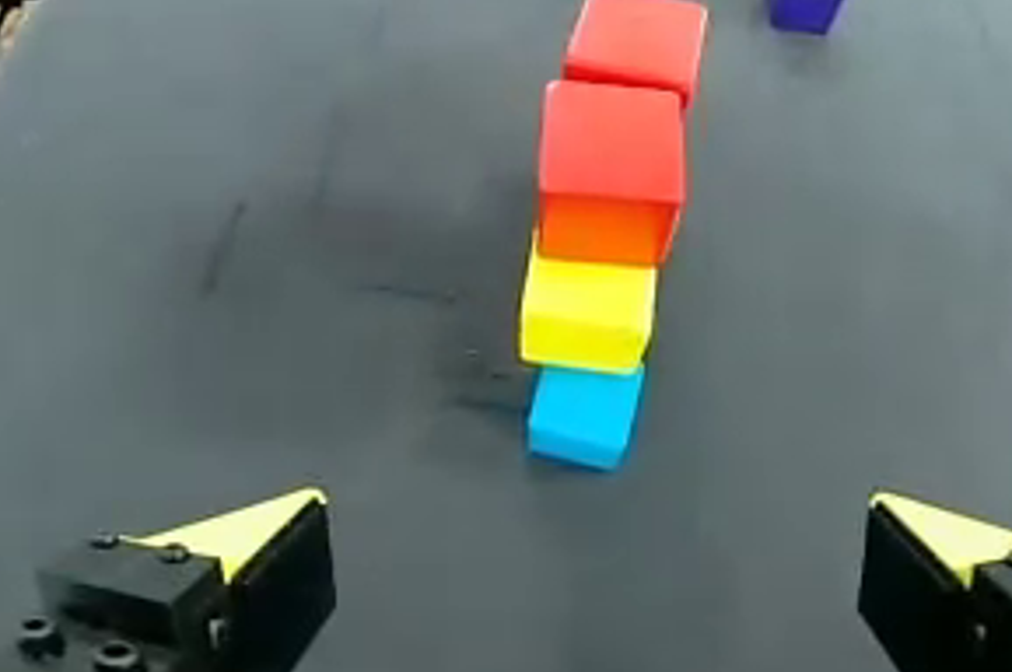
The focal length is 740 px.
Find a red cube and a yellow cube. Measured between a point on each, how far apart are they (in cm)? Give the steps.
Red cube: pixel (635, 36), depth ≈ 17.4 cm
Yellow cube: pixel (586, 309), depth ≈ 17.1 cm
Difference in the image plane ≈ 6.6 cm
Depth difference = 17.4 − 17.1 = 0.3 cm
Straight-line distance = √(difference in the image plane² + depth difference²) = √(6.6² + 0.3²) = 6.6 cm
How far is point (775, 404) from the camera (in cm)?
25.9
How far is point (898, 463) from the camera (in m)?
0.251
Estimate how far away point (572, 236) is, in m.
0.166
